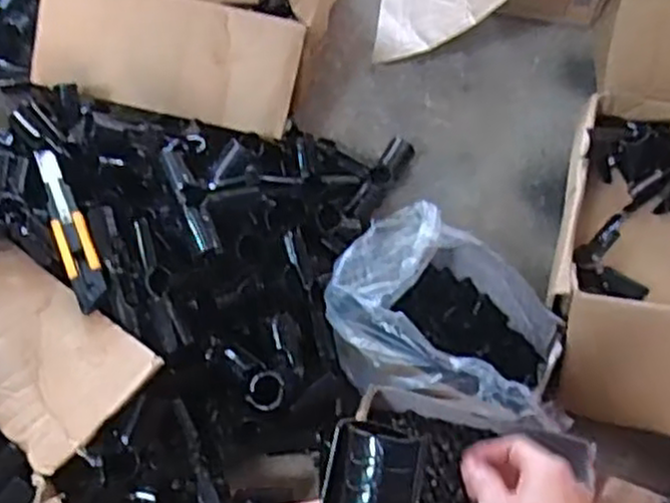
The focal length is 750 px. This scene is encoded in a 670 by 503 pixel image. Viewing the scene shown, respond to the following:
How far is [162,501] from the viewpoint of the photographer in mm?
665

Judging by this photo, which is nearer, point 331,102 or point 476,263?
point 476,263

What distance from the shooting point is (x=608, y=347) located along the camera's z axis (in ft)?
2.44

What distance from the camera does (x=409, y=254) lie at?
0.74m

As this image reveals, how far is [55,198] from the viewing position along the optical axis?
735mm

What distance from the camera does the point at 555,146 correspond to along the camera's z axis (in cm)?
100.8

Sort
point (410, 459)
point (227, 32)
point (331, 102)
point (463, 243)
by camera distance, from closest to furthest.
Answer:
point (410, 459), point (463, 243), point (227, 32), point (331, 102)

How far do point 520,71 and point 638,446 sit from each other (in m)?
0.54

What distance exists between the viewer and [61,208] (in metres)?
0.73

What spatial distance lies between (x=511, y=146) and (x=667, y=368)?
373 millimetres

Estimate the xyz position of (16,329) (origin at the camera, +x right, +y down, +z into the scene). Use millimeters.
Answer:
(-287, 70, 658)

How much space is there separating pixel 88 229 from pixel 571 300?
1.524 feet

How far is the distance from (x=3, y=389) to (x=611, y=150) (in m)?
0.66

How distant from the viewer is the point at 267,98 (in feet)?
2.93

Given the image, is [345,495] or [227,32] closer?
[345,495]

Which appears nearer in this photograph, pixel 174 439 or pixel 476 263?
pixel 174 439

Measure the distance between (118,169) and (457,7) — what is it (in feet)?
1.63

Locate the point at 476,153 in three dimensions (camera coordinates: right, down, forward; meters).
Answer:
(0.179, -0.124, 0.984)

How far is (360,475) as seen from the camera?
0.945 ft

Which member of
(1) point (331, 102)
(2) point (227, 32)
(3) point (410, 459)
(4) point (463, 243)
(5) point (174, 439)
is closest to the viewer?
(3) point (410, 459)

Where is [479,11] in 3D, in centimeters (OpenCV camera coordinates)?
(17.8, -29.7, 97.1)

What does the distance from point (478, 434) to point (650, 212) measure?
318mm

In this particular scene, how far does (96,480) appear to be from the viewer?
2.063 feet
